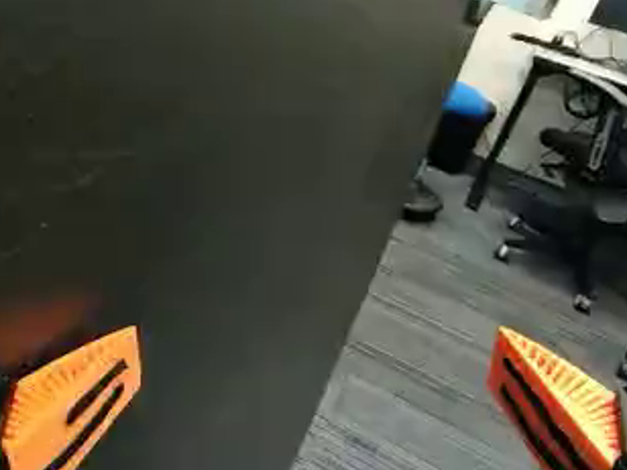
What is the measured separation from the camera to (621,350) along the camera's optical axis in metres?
1.80

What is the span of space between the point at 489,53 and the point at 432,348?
6.083 feet

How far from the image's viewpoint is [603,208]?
1.99 meters

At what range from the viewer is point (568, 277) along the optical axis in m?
2.18

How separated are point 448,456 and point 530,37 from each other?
209.0cm

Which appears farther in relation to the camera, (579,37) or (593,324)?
(579,37)

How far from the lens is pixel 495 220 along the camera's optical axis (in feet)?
8.13

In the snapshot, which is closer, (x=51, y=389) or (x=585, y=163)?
(x=51, y=389)

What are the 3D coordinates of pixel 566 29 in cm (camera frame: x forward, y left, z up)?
(246.6, -127.4, 104.0)

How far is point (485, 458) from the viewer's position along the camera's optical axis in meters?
1.24

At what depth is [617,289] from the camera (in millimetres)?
2205

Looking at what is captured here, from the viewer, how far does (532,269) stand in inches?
84.86

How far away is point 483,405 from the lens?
1.39 metres

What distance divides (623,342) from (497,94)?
1.50 metres

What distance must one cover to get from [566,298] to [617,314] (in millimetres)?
217

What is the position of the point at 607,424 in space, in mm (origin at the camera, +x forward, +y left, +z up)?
(130, -78, -50)

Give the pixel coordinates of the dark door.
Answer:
(35, 27)

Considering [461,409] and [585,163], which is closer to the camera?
[461,409]
